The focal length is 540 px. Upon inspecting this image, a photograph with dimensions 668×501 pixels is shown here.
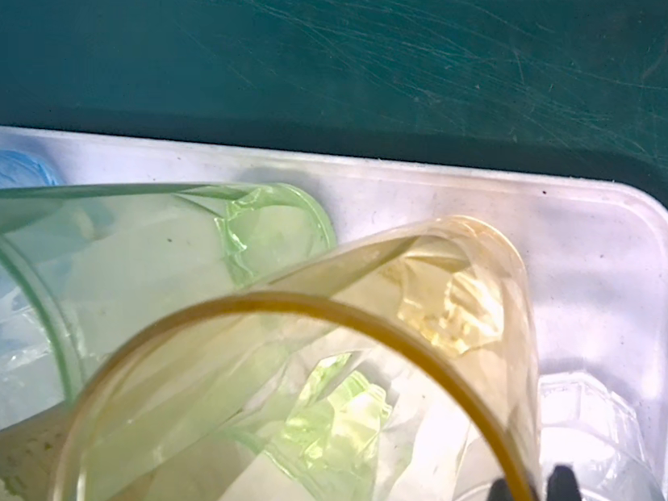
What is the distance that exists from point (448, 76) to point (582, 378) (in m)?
0.137

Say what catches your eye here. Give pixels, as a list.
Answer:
- tall orange glass (448, 294)

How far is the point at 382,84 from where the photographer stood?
0.243 metres

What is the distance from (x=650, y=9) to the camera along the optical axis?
7.23 inches

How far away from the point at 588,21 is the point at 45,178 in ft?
0.895

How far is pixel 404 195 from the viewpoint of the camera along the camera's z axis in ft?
0.803

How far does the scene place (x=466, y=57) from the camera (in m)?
0.223

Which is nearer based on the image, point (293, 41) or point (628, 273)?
point (628, 273)

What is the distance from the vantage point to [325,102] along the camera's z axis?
0.843ft

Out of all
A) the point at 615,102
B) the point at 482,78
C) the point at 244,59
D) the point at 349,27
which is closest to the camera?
the point at 615,102

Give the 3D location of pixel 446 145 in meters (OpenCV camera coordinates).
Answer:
(0.049, -0.043, 0.234)

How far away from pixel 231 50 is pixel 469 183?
0.127 m

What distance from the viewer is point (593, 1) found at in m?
0.194

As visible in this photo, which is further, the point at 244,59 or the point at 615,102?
the point at 244,59

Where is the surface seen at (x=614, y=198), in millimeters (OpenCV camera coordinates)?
(113, -19, 201)

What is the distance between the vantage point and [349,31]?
246mm

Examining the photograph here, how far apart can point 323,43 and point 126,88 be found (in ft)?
0.344

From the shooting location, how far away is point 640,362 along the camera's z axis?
0.208 meters
